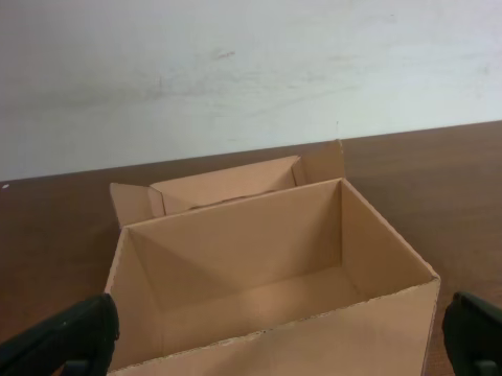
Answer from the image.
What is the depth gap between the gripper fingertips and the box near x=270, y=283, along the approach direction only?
The box near x=270, y=283 is 189 millimetres ahead.
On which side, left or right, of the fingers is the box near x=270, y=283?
Confirmed: left.
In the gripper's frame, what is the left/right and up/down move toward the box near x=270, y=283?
You'd move 16 millimetres left and 159 millimetres down.
